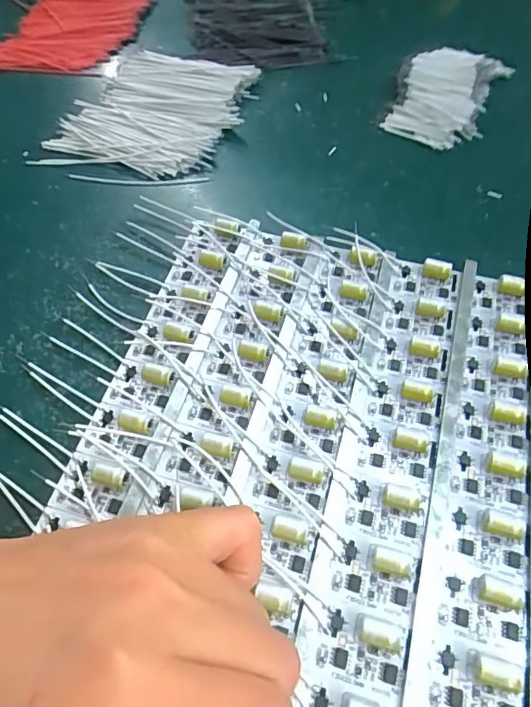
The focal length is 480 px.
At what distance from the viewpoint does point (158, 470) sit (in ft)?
0.609

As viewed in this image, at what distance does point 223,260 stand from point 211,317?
3.2cm

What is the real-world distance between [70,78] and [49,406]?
0.254 meters

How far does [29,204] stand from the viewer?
0.889 ft

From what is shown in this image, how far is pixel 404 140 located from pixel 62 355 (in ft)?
0.773

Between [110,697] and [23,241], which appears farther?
[23,241]

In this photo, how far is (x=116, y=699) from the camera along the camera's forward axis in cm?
9.3

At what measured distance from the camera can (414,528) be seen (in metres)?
0.172

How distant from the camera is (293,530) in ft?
0.542

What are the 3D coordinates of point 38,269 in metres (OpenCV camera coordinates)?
(-0.115, -0.043, 0.246)

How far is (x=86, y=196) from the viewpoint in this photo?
0.277 metres

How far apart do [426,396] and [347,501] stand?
5.4 cm

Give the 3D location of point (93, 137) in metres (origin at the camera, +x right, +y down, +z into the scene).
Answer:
(-0.105, -0.132, 0.295)

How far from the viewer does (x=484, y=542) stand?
0.170 meters

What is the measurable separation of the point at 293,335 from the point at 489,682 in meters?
0.141

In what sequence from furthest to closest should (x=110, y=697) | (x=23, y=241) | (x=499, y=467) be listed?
(x=23, y=241), (x=499, y=467), (x=110, y=697)

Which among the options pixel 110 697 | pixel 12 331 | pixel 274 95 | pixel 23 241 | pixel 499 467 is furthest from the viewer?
pixel 274 95

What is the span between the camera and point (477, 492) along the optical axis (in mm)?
180

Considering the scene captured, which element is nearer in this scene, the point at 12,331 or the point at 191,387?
the point at 191,387

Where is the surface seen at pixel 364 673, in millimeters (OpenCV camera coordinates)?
(31, 100, 150)

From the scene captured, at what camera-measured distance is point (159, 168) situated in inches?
11.10

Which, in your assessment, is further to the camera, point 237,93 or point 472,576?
point 237,93

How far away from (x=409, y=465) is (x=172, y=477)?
91mm
